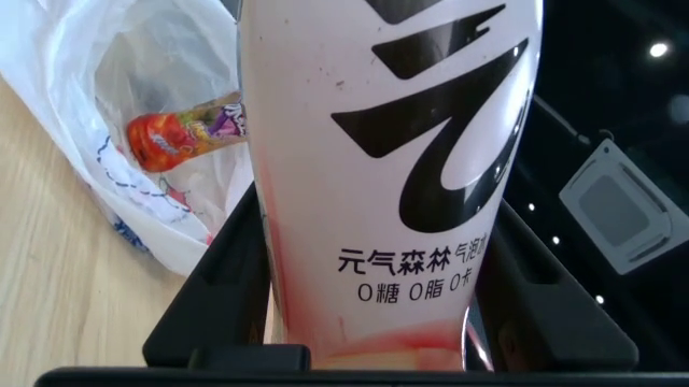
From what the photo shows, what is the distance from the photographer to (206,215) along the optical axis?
464 mm

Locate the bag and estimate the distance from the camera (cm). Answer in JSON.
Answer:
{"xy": [118, 118], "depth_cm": 36.2}

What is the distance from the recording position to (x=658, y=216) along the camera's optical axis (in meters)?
2.791

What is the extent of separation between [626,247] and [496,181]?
3.906 m

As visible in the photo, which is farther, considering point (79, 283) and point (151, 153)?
point (151, 153)

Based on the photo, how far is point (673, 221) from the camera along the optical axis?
2713 mm

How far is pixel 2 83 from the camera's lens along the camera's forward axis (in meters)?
0.216

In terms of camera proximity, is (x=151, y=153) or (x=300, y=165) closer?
(x=300, y=165)

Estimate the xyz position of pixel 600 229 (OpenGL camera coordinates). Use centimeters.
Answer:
(234.5, -32.3, -320.7)

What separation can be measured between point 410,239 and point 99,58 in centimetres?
36.0

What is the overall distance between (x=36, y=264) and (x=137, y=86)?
0.281m

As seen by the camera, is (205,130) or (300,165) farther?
(205,130)

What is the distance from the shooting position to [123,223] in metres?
0.291

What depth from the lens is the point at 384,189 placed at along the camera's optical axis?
7.0 cm

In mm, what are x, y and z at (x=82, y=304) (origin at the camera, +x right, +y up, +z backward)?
(-171, -72, -226)

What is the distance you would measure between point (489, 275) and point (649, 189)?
11.828 feet

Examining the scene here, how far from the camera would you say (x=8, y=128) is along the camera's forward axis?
212 millimetres

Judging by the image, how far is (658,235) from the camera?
2.835m
